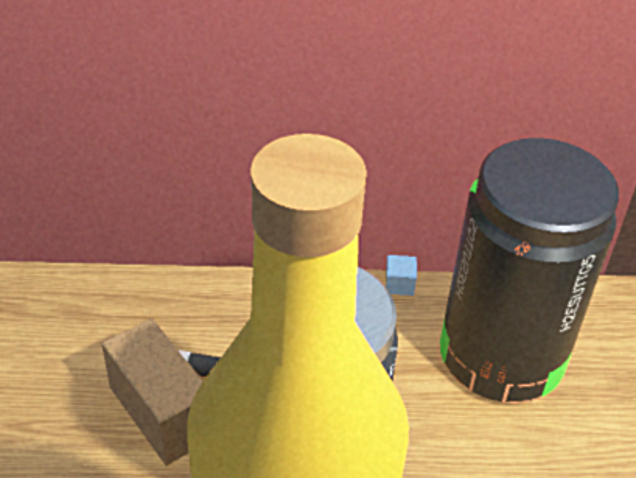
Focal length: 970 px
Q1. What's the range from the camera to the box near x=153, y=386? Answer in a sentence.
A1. The box near x=153, y=386 sits 51.7 centimeters from the camera.

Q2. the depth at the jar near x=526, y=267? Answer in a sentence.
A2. From where the picture was taken, the jar near x=526, y=267 is about 48.5 centimeters away.

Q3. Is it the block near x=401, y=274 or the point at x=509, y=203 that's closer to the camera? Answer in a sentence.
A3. Comparing how far the block near x=401, y=274 and the point at x=509, y=203 are from the camera, the nearer is the point at x=509, y=203.

